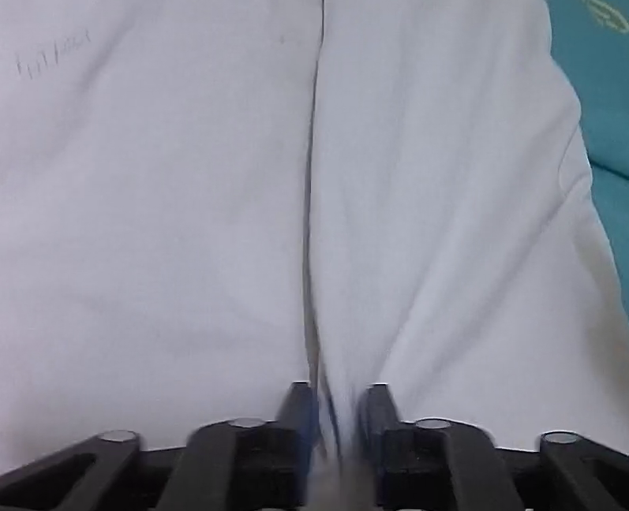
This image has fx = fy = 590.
Is pixel <278, 374> or is pixel <623, 3> the farther one from the camera? Answer in a sentence.

Of the two, pixel <278, 374> and pixel <623, 3>, the farther is pixel <623, 3>.

Is pixel <589, 149> or is pixel <34, 191> the farther one from the camera? Answer in a sentence.

Of the two, pixel <589, 149> and pixel <34, 191>, the farther is pixel <589, 149>.

how far away is pixel <565, 161> from the camera in this shot
Report lengths in cm. A rough figure will do. Answer in a sentence.

Measured from the camera, pixel <565, 161> is 27 centimetres away.

how far pixel <34, 191> from pixel <565, 161>
Report lengths in cm. A rough figure will do. Answer in a sentence.

The actual distance between pixel <34, 191> and pixel <565, 161> is close to 24 centimetres.

How far off is pixel <425, 121> from whoever took this picture? Report lengths in cm. A rough figure will do. Answer in a sentence.

The camera is separated from pixel <425, 121> by 25 centimetres.

What's the z-distance of pixel <534, 102> from the camera? Report lengths in cm. A rough figure will do. Answer in a sentence.

The distance between the lens and pixel <534, 102> is 28 centimetres.

